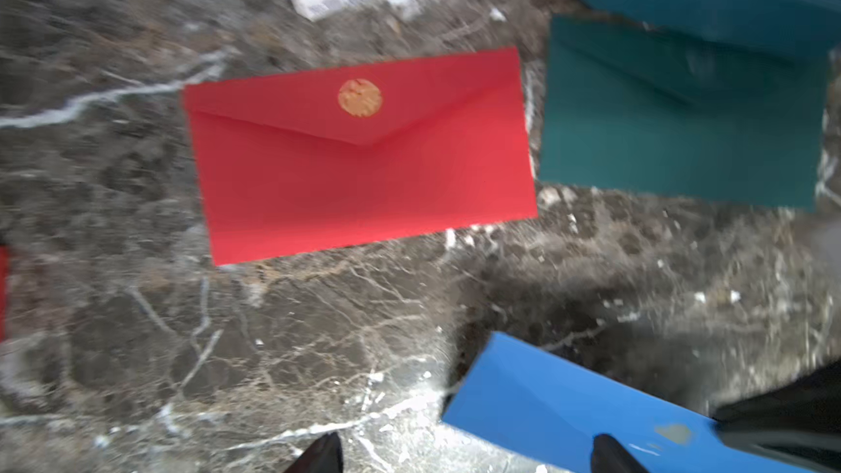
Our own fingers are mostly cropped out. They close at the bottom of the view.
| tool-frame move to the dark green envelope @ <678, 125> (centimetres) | 16.3 right, then 6.3 up, then 19.7 forward |
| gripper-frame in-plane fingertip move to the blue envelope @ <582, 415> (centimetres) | 7.0 right, then 6.7 down |
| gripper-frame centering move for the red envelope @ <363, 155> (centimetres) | 6.4 left, then 4.8 up |
